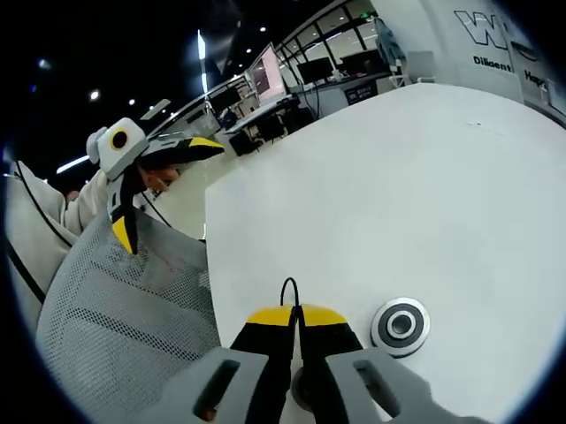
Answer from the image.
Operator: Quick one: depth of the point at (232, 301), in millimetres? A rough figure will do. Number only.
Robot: 185
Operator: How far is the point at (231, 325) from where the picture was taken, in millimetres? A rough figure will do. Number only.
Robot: 161
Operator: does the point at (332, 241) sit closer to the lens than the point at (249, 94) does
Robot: Yes.
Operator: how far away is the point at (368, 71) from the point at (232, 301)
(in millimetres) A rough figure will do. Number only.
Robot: 2722
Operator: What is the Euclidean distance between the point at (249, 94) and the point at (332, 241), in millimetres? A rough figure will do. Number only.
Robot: 4529
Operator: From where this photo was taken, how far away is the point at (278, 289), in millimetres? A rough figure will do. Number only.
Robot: 175
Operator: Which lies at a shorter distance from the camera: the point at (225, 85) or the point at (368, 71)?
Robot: point at (368, 71)
